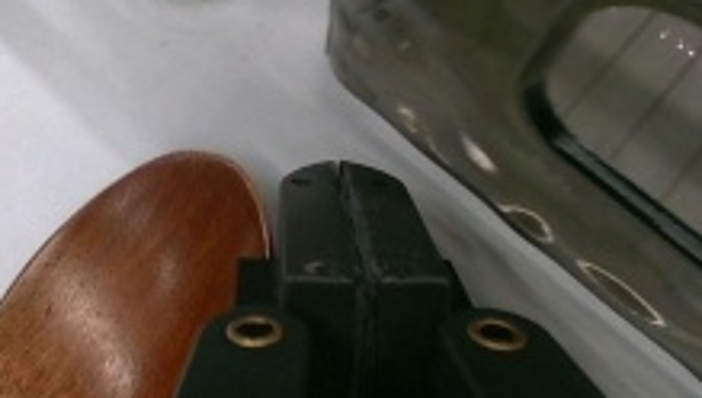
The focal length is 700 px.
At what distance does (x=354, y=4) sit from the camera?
0.100m

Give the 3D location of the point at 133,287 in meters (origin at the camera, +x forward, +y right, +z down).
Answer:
(0.081, -0.026, 0.010)

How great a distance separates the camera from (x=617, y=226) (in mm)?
96

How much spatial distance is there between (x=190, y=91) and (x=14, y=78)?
0.033m

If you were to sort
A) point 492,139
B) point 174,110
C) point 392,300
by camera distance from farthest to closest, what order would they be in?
point 174,110 → point 492,139 → point 392,300

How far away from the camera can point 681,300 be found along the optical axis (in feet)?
0.323

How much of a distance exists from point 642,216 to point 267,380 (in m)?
0.053

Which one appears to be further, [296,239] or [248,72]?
[248,72]

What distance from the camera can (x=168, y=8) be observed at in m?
0.128

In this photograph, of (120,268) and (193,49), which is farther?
(193,49)

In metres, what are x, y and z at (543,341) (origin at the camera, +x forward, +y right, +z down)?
(0.070, 0.018, 0.014)

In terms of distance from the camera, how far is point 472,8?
0.082 meters

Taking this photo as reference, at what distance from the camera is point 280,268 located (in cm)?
7.5

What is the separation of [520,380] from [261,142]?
0.227 feet

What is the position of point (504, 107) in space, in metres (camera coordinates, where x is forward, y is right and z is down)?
(0.093, 0.019, -0.012)

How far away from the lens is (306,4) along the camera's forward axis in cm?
13.1

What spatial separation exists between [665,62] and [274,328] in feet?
0.148

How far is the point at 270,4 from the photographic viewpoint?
5.12 inches

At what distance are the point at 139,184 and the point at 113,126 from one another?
3.7 cm

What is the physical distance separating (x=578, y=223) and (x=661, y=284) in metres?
0.013

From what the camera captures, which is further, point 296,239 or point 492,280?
point 492,280

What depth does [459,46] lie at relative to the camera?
0.293ft

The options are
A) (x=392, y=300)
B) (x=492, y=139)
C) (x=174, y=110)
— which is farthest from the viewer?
(x=174, y=110)
